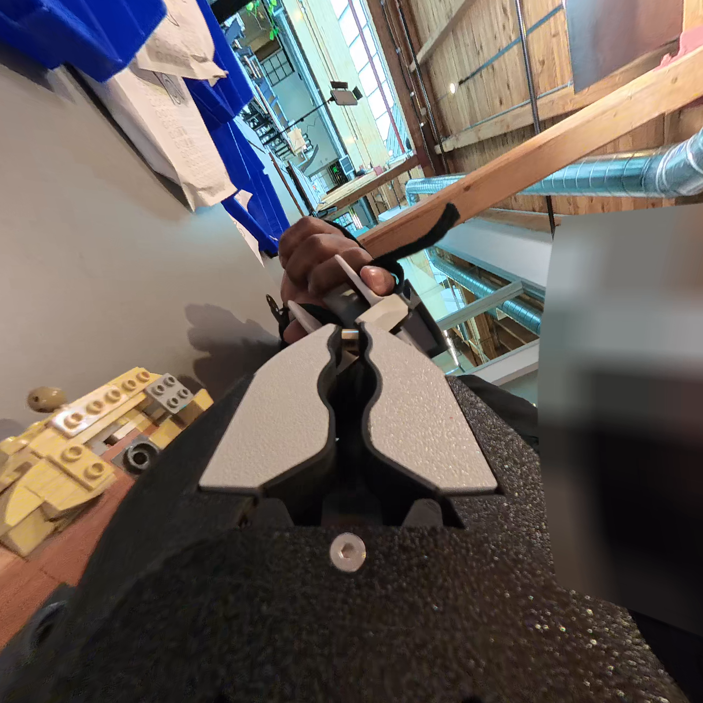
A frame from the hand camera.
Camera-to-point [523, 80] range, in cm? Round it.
About 321 cm.
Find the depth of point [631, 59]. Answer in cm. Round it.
About 147 cm.
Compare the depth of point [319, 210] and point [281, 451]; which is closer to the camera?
Going with point [281, 451].
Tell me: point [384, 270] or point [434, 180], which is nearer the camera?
It's point [384, 270].
